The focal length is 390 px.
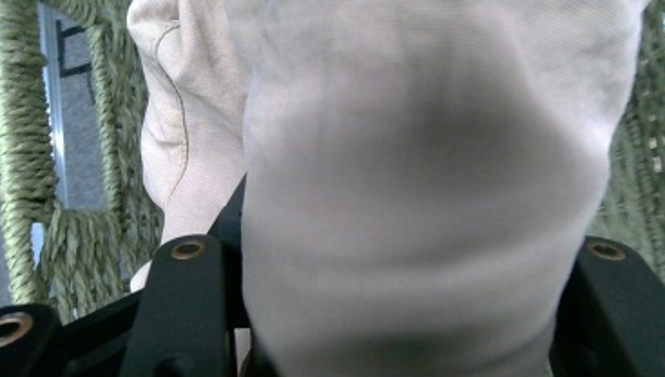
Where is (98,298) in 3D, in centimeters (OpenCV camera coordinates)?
(-8.9, 4.2, 15.3)

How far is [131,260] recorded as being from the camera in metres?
0.176

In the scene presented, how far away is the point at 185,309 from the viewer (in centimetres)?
6.4

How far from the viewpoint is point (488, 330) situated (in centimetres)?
6.0

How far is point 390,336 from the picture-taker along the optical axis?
0.060 metres

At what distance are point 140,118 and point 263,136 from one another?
16.0 centimetres

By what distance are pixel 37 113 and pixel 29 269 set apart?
0.170 feet

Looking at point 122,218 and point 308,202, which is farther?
point 122,218

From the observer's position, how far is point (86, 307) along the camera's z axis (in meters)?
0.146

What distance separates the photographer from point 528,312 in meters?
0.062

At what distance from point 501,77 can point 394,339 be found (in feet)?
0.135

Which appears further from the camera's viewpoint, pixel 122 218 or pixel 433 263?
pixel 122 218

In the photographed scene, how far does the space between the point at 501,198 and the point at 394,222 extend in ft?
0.053

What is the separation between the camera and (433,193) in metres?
0.056

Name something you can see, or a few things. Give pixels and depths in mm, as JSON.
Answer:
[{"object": "cloth", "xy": [419, 131], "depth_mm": 54}, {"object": "basket wall", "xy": [20, 149], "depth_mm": 129}]

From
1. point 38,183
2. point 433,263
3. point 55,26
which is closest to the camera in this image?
point 433,263

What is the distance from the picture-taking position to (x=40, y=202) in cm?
13.3

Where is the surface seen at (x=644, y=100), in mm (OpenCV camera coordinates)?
(155, -44, 186)
